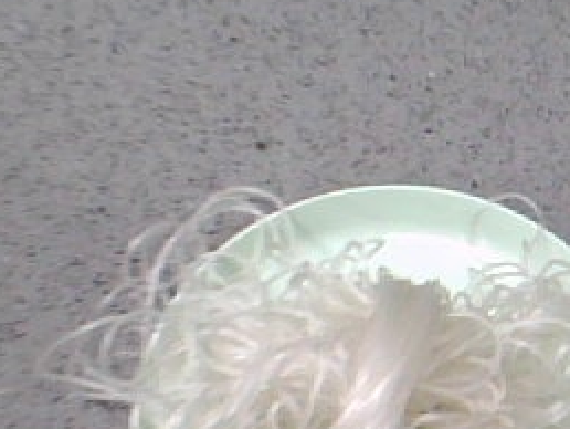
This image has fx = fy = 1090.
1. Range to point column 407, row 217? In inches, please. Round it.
17
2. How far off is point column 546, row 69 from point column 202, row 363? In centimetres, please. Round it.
21
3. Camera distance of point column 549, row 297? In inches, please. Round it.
16
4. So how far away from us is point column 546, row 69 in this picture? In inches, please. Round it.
19
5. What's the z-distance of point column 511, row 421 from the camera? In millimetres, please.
335
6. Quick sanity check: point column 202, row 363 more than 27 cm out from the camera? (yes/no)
Yes
